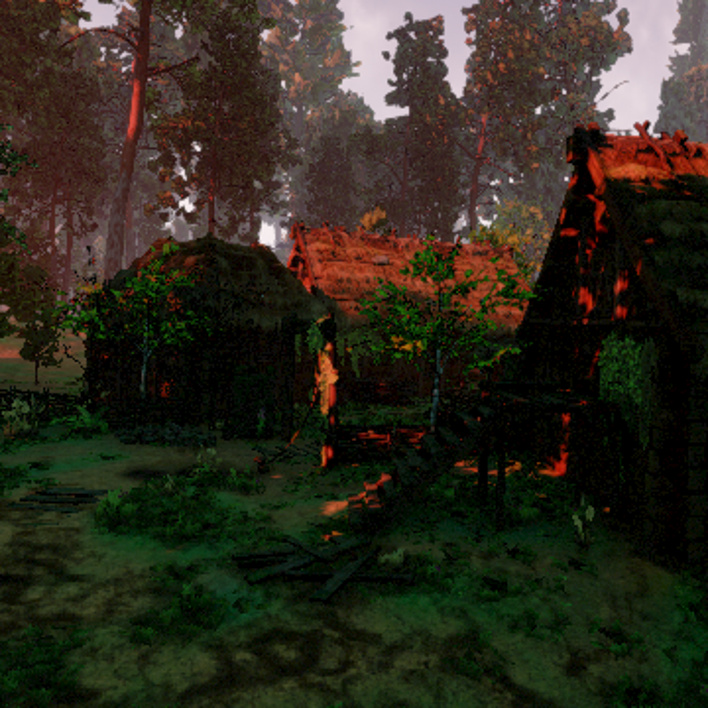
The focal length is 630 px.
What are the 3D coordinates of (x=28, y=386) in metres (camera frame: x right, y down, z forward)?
(-15.22, 1.40, 32.91)

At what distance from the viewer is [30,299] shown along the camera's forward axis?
129ft

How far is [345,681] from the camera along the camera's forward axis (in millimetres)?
7047

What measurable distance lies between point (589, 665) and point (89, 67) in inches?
3051

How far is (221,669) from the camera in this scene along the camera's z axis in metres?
7.16

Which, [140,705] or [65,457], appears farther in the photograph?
[65,457]

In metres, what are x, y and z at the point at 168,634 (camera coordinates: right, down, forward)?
(-2.07, 3.21, 7.91)

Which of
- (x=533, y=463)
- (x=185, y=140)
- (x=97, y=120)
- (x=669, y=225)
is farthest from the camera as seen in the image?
(x=97, y=120)

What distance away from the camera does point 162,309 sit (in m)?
22.1

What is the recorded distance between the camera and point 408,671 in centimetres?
727

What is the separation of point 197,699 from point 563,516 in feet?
24.2

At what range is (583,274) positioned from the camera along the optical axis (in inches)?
562

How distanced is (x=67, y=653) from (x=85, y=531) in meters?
3.84

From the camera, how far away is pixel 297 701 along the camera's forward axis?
6725mm

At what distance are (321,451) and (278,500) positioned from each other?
14.9ft

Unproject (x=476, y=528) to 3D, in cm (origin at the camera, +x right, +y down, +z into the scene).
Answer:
(221, 302, 1102)

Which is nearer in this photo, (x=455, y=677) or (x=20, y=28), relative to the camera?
(x=455, y=677)

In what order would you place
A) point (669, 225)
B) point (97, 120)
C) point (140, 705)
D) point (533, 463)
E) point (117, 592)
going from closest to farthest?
point (140, 705)
point (117, 592)
point (669, 225)
point (533, 463)
point (97, 120)

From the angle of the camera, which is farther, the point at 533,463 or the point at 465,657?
the point at 533,463

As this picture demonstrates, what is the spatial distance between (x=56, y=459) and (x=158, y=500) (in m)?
5.52

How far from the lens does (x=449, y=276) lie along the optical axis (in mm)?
15725

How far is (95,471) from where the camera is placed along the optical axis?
15206mm

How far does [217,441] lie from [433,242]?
1853cm
